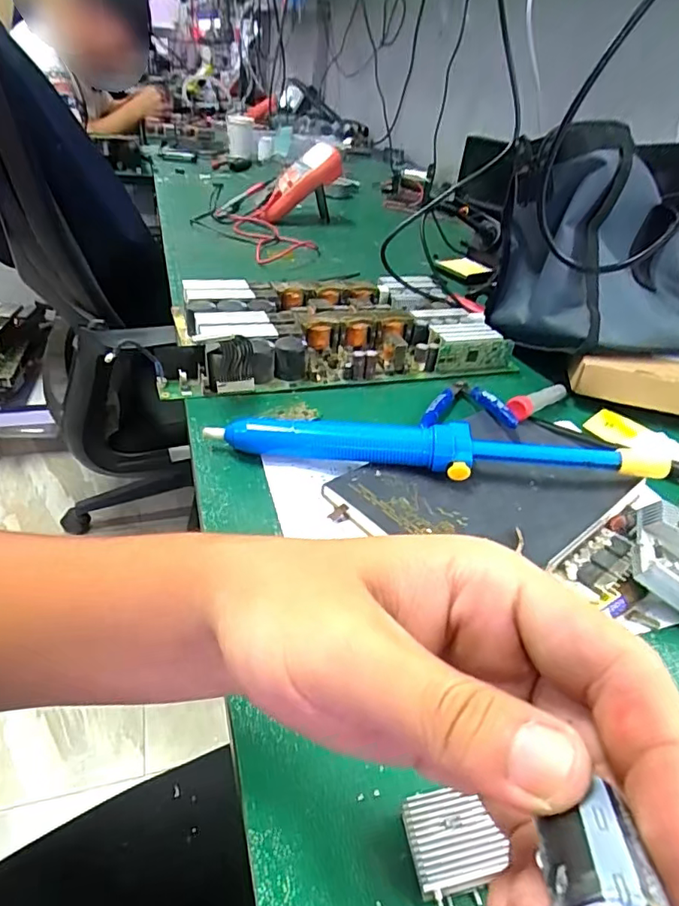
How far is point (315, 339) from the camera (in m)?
0.561
